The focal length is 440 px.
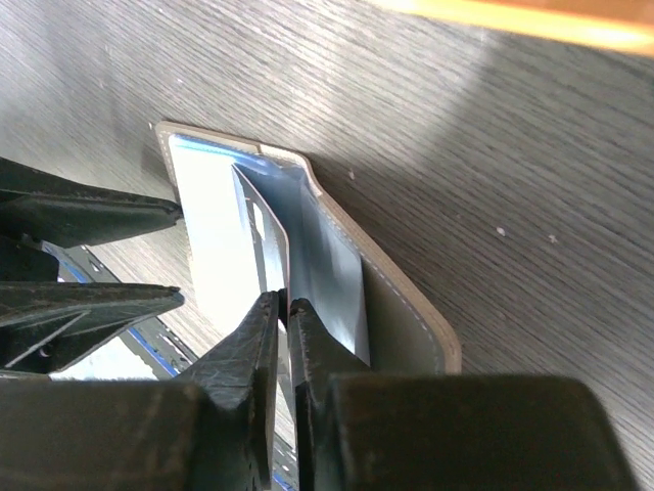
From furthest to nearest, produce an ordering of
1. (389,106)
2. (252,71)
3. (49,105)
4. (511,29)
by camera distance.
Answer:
1. (49,105)
2. (252,71)
3. (389,106)
4. (511,29)

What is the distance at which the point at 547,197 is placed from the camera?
0.103m

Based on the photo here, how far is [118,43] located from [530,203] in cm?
16.1

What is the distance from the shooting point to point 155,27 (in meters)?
0.152

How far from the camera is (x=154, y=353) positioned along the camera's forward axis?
14.10 inches

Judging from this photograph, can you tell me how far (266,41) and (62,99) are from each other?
16.1 cm

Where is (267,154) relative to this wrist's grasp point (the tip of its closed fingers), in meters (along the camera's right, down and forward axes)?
(-0.006, -0.051, 0.001)

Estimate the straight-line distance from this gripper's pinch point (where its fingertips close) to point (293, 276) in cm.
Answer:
1.9

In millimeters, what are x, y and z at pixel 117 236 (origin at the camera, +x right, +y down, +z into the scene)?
(-100, -4, 203)

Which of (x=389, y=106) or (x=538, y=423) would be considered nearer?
(x=538, y=423)

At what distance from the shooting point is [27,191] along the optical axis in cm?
16.7

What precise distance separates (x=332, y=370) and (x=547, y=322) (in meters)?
0.067

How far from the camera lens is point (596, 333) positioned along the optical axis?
11.3cm

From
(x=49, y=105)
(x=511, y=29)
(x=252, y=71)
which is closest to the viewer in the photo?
(x=511, y=29)

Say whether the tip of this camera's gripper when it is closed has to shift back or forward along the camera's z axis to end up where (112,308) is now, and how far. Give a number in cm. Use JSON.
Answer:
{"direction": "forward", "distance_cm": 2.4}

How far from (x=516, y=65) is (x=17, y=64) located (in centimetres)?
26.9

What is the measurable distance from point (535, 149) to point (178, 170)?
13.8 centimetres

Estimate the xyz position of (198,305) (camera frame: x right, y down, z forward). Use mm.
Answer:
(-72, 34, 243)

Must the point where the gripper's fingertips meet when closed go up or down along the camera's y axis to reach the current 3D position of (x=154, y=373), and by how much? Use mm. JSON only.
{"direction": "down", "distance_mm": 95}

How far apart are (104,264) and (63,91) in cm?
14.8

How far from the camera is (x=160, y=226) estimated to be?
198 millimetres

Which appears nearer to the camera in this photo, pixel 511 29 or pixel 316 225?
pixel 511 29

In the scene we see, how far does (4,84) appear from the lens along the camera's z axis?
0.266 meters

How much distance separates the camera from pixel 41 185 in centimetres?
17.1

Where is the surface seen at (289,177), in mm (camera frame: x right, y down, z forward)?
(-13, -23, 147)

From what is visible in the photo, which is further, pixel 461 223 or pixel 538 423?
pixel 461 223

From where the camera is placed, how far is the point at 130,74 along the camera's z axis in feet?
0.577
